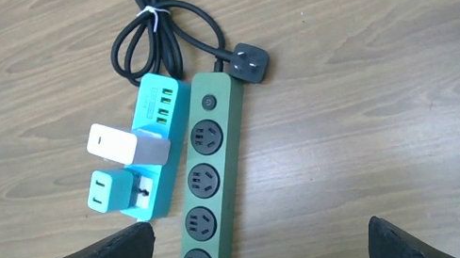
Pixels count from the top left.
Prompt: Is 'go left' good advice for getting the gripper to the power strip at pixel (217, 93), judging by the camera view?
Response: Yes

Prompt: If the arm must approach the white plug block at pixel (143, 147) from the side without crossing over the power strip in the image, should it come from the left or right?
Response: Left

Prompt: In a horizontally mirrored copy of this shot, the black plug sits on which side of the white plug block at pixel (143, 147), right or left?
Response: Left

